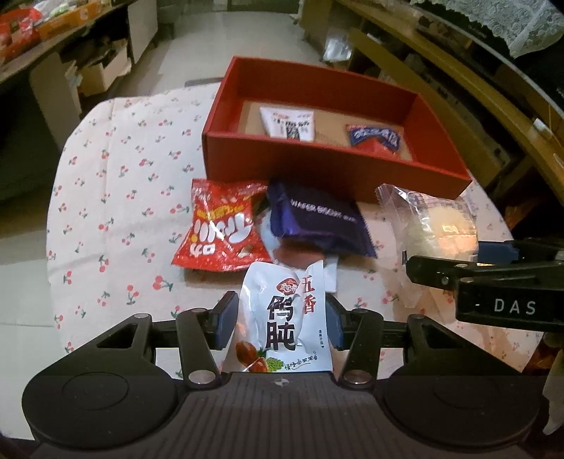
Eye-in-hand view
depth diff the cherry-print cloth at 117,198 - the point at 472,286 (centimeters)	13.8
distance camera to the point at 147,118 (centimeters)	29.5
which nearer the point at 90,263 vs the point at 442,40	point at 90,263
the point at 103,181 depth value (centimeters)	23.9
the point at 282,314 vs the point at 409,53 nearer camera	point at 282,314
